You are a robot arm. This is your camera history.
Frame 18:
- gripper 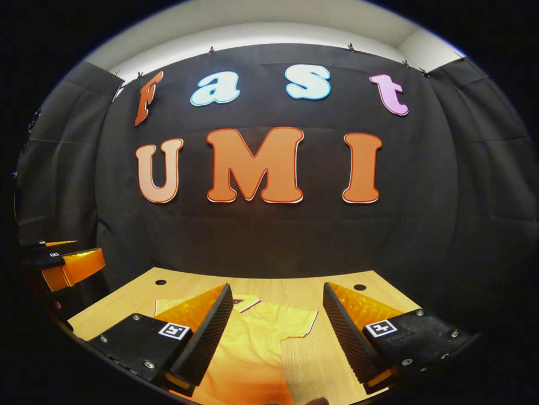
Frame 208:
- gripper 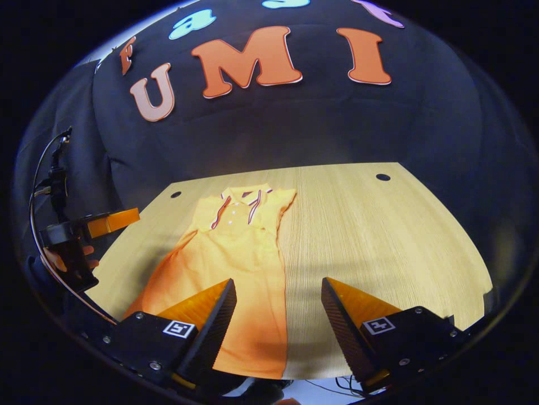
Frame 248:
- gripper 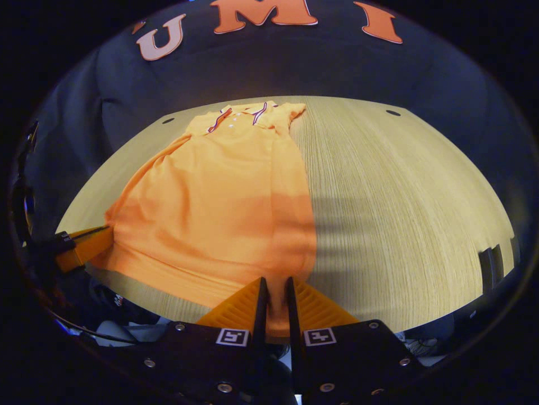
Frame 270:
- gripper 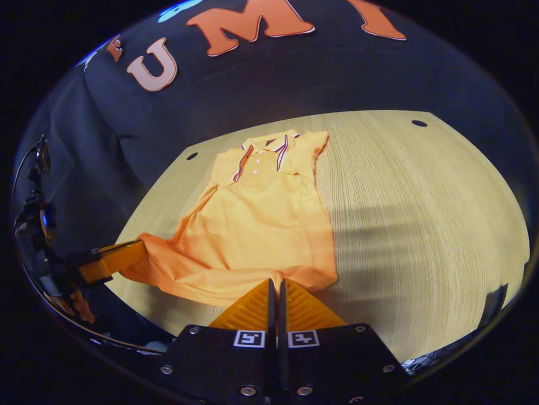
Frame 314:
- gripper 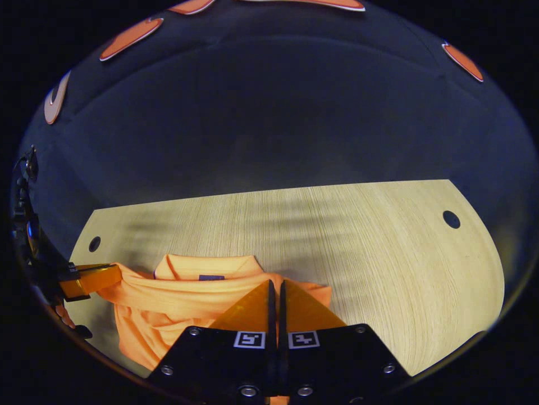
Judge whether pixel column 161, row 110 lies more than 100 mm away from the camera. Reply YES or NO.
YES
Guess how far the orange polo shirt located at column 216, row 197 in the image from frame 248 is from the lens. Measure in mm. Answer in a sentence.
Relative to the camera, the orange polo shirt located at column 216, row 197 in the image from frame 248 sits at a depth of 214 mm.
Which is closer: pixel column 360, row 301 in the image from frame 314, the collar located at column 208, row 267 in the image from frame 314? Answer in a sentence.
When pixel column 360, row 301 in the image from frame 314 and the collar located at column 208, row 267 in the image from frame 314 are compared by distance to the camera, the closer is pixel column 360, row 301 in the image from frame 314.
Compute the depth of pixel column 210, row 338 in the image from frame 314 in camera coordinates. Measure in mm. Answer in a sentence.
The estimated depth of pixel column 210, row 338 in the image from frame 314 from the camera is 56 mm.
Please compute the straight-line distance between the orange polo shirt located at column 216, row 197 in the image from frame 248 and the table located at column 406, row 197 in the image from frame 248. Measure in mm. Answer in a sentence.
The 3D distance between the orange polo shirt located at column 216, row 197 in the image from frame 248 and the table located at column 406, row 197 in the image from frame 248 comes to 249 mm.
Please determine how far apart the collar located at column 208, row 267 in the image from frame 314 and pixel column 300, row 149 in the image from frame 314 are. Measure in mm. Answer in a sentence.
Going straight from the collar located at column 208, row 267 in the image from frame 314 to pixel column 300, row 149 in the image from frame 314 covers 233 mm.
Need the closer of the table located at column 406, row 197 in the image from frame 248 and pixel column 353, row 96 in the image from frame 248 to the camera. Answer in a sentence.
Comparing how far the table located at column 406, row 197 in the image from frame 248 and pixel column 353, row 96 in the image from frame 248 are from the camera, the nearer is the table located at column 406, row 197 in the image from frame 248.
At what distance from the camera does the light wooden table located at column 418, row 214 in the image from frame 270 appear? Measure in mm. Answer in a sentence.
Relative to the camera, the light wooden table located at column 418, row 214 in the image from frame 270 sits at a depth of 197 mm.
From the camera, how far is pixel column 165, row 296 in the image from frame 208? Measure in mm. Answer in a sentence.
The picture puts pixel column 165, row 296 in the image from frame 208 at a depth of 272 mm.
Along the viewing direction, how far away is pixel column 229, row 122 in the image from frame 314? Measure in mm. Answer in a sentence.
From the lens, pixel column 229, row 122 in the image from frame 314 is about 213 mm away.
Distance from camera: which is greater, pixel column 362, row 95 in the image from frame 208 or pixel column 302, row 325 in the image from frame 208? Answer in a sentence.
Between pixel column 362, row 95 in the image from frame 208 and pixel column 302, row 325 in the image from frame 208, the one lying at greater depth is pixel column 362, row 95 in the image from frame 208.
